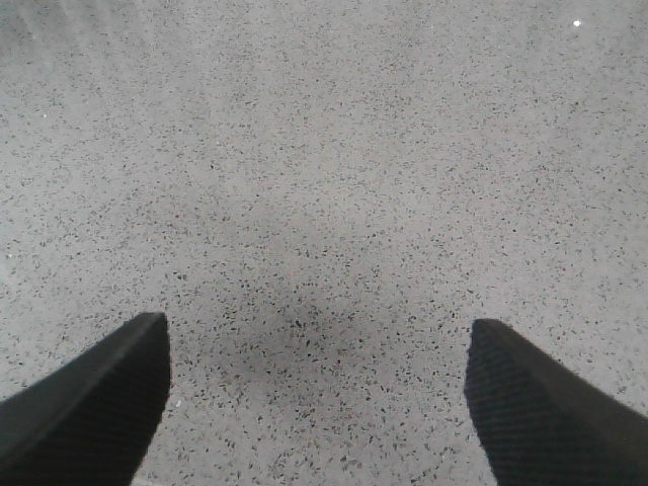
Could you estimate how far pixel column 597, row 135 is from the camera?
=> Roughly 39 cm.
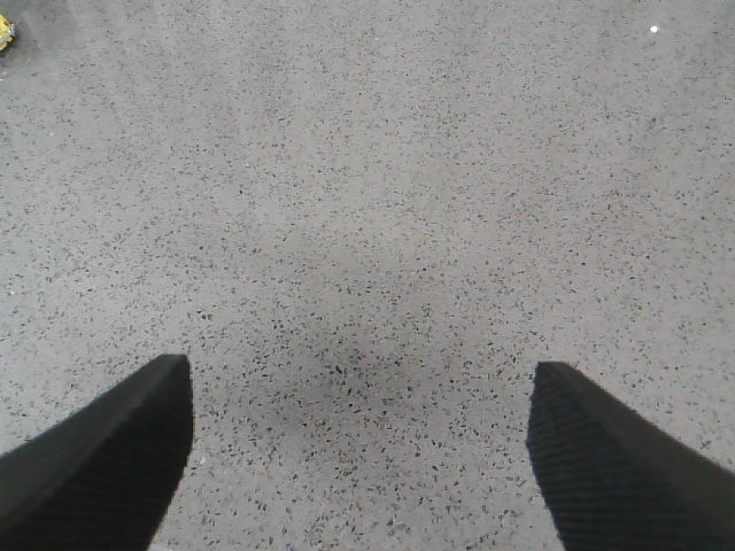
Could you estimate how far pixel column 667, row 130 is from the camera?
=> Roughly 41 cm.
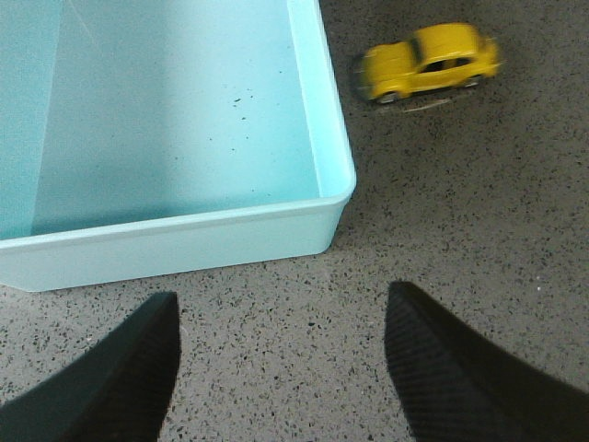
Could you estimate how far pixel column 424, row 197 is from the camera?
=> Roughly 33 cm.
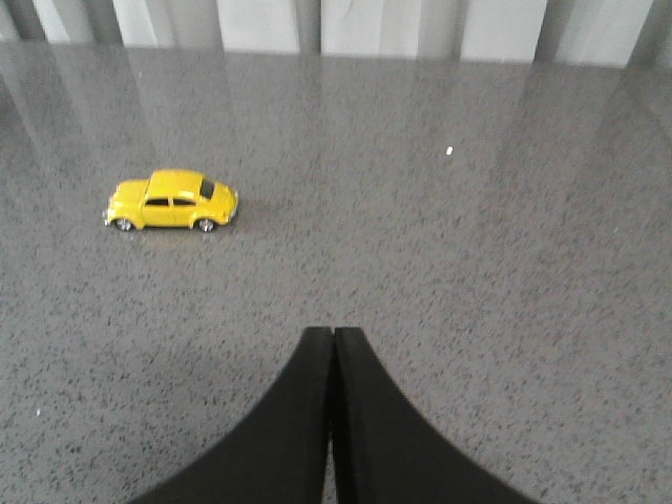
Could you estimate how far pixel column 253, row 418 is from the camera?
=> Roughly 7 cm.
